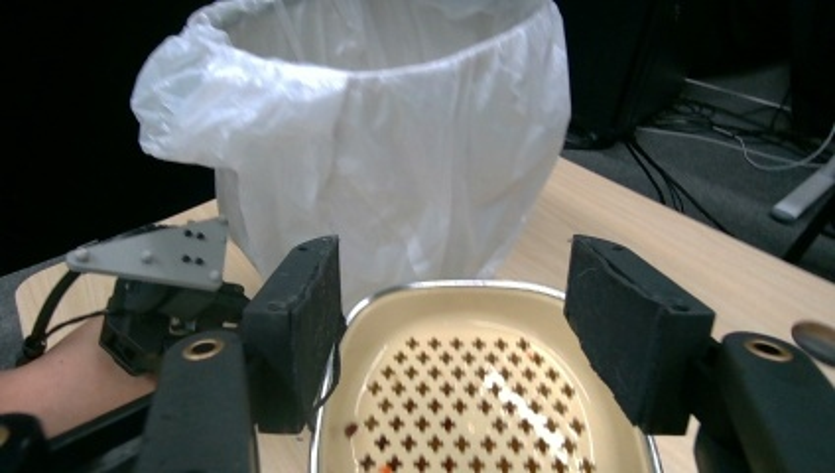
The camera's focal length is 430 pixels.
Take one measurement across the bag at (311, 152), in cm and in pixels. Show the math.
Actual size ≈ 25.2 cm
Opposite edges: (146, 152), (558, 152)
Size in the image = 558 - 146 = 412 px
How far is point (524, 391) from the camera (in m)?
0.223
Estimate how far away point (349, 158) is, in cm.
20.6
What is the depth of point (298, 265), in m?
0.085
